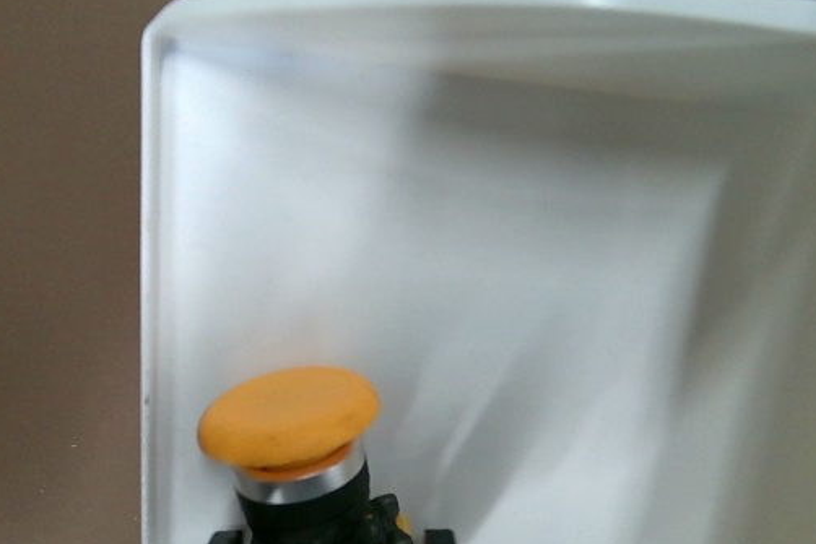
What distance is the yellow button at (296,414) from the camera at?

~13.5 centimetres

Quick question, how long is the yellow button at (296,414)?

~3.9 centimetres

